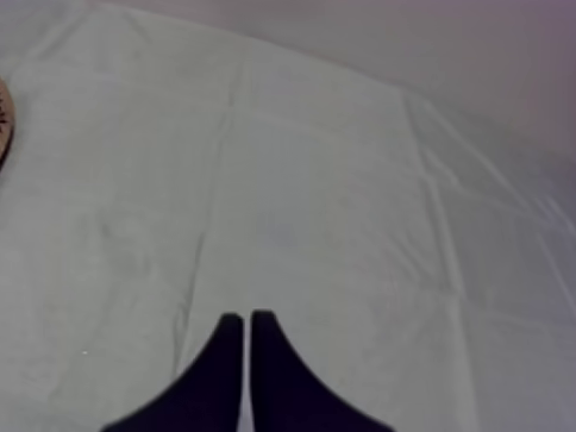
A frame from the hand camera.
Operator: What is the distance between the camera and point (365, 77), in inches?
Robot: about 24.2 in
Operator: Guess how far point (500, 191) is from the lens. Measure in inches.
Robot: about 20.7 in
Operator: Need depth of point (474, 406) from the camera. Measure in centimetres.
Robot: about 29.6 cm
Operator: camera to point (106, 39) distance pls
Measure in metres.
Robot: about 0.500 m
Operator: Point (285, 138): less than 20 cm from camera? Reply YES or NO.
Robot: NO
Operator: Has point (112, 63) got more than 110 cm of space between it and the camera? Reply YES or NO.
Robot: NO
